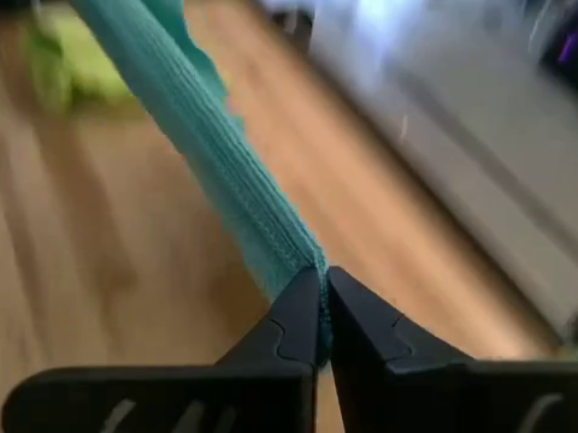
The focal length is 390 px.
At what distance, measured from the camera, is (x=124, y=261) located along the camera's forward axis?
13.80 inches

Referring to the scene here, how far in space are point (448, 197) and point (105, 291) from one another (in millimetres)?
388

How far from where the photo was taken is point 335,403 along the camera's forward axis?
0.32m

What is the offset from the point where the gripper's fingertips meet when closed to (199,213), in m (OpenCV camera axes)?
(-0.100, -0.022, 0.285)

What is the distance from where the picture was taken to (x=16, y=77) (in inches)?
17.79

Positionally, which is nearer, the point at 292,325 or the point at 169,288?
the point at 292,325

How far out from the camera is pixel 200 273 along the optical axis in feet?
1.18

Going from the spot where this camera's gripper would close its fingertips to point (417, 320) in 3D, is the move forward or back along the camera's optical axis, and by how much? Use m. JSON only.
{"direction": "forward", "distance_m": 0.264}

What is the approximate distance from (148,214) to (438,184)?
1.119 ft

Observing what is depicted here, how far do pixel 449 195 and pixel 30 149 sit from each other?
1.549ft

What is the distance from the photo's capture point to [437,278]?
0.40 metres

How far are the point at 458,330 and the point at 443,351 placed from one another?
0.35 metres

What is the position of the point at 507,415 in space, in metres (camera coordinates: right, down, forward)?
(0.021, 0.019, 0.037)

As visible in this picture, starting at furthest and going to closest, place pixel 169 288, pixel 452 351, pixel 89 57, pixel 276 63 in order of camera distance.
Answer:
pixel 276 63
pixel 89 57
pixel 169 288
pixel 452 351

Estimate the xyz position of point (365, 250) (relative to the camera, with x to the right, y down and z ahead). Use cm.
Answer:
(7.9, 3.6, 40.7)

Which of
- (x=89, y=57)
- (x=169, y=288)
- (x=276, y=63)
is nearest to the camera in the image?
(x=169, y=288)

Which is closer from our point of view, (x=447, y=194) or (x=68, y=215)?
(x=68, y=215)

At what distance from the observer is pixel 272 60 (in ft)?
1.84

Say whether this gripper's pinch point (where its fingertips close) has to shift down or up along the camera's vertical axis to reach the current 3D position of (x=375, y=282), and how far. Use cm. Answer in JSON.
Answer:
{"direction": "down", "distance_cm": 4.6}

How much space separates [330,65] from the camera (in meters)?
0.58

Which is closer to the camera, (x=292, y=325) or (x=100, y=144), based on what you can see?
(x=292, y=325)

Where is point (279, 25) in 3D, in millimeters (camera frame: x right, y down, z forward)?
(-15, -301, 616)

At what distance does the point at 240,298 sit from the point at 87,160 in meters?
0.22

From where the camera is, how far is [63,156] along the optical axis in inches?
15.81

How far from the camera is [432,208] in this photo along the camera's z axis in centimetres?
45.9

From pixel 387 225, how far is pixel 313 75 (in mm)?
259

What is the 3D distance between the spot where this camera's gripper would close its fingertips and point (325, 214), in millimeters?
317
